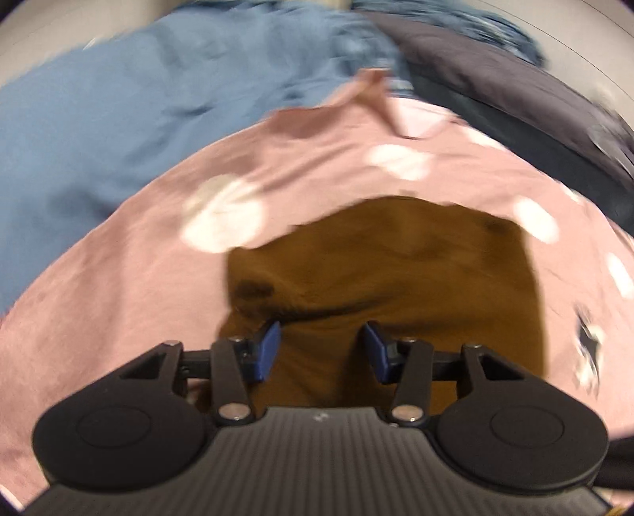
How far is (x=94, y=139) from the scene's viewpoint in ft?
0.682

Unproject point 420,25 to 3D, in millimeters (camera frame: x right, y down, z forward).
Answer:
(435, -966, 917)

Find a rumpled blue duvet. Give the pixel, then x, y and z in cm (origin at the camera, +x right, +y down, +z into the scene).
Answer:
[99, 119], at (-21.9, -13.6, 21.5)

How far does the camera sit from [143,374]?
3.00 inches

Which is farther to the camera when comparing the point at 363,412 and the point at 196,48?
the point at 196,48

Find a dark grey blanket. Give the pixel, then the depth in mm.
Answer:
(495,79), 680 mm

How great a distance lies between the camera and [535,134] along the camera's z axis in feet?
2.083

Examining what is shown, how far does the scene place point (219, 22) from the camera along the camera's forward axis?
14.12 inches

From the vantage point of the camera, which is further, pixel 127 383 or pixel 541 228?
pixel 541 228

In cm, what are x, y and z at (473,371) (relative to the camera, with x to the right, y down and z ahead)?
(4.6, 3.4, 7.4)

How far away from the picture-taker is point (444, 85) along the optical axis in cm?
79.2

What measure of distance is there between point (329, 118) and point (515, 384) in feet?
1.088

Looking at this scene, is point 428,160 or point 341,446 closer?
point 341,446

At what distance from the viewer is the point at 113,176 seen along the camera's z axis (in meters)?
0.216

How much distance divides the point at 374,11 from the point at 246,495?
1440 millimetres

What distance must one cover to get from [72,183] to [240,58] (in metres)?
0.298

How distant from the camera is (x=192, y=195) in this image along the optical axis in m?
0.247

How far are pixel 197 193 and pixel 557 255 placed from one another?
1.393 feet

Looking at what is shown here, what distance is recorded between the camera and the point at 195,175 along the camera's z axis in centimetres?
24.4

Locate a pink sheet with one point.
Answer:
(119,318)

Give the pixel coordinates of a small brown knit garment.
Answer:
(396, 270)
